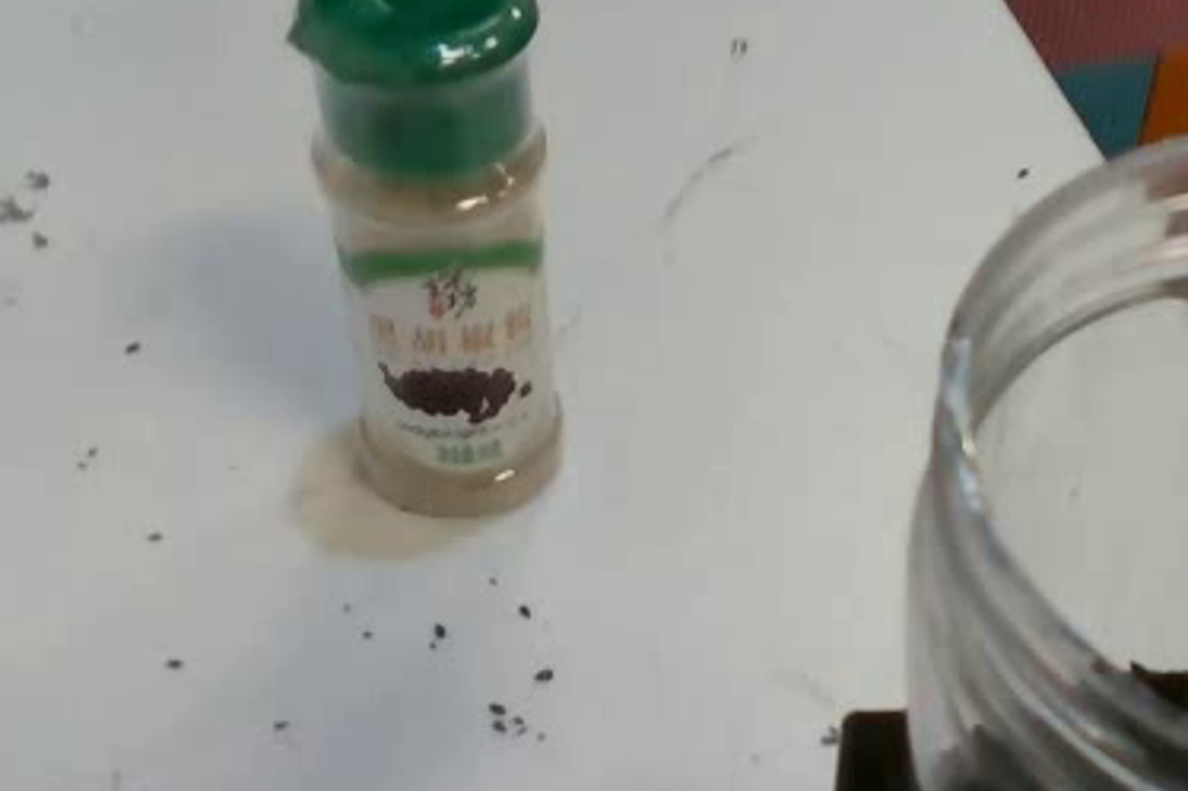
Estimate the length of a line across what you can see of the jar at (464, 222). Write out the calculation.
True size ≈ 3.3 cm
Edges: (336, 229), (542, 218)
Size in the image = √((542 - 336)² + (229 - 218)²) = 206 px
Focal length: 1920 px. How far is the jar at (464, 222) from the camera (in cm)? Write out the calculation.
Distance = focal length · true size / size in the image = 1920 · 3.3 / 206 = 30.8 cm
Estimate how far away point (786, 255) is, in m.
0.411
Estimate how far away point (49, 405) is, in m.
0.376
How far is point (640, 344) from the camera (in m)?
0.392
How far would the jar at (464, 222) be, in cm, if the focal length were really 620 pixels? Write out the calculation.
Distance = focal length · true size / size in the image = 620 · 3.3 / 206 = 9.9 cm
